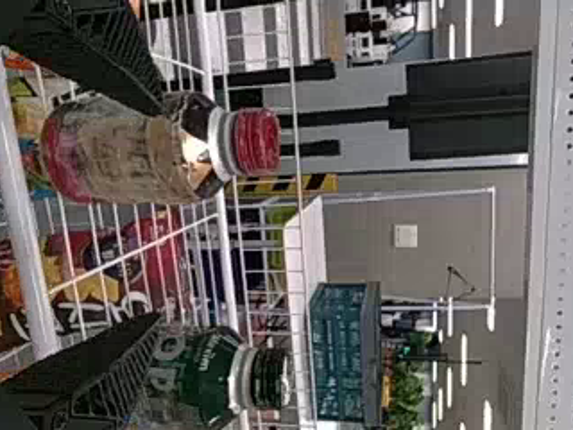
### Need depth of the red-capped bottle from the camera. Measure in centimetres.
20.8 centimeters.

